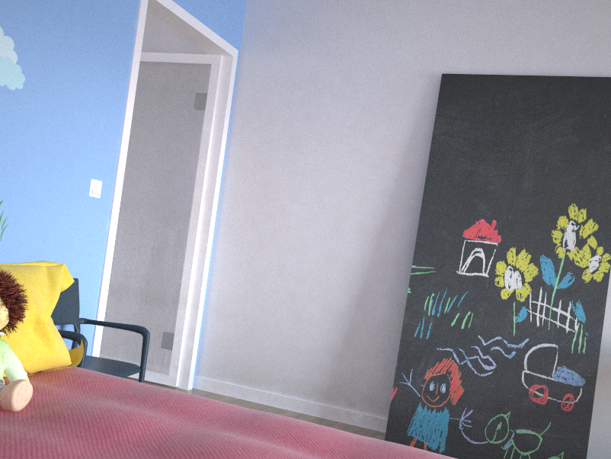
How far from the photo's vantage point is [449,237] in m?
3.60

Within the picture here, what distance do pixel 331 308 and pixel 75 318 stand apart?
59.8 inches

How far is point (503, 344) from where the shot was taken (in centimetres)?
341

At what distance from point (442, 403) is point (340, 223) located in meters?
1.16

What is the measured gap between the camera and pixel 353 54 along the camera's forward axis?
4.01 m

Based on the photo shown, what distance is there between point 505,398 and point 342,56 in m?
2.13

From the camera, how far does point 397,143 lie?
3.87 metres

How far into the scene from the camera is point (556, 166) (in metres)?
3.48

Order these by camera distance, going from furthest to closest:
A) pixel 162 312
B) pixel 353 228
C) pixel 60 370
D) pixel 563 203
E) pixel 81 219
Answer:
pixel 162 312 > pixel 353 228 > pixel 563 203 > pixel 81 219 > pixel 60 370

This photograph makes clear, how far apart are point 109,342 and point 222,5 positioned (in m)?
2.19

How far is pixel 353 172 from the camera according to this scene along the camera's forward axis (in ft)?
12.9

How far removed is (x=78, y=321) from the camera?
2964 millimetres

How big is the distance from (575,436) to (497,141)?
5.00ft

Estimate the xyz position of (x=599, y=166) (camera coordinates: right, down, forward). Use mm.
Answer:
(1461, -310, 3415)

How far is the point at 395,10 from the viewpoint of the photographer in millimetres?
3945

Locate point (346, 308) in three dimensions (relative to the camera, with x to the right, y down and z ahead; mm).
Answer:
(234, 455, 3884)

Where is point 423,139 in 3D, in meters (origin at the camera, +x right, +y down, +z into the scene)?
(0.66, -0.50, 3.82)

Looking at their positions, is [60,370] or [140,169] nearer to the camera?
[60,370]

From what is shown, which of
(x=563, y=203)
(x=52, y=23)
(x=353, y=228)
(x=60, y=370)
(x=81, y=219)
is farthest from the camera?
(x=353, y=228)

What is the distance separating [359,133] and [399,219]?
0.56 m

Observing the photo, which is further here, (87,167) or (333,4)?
(333,4)

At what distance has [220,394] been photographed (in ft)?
13.5
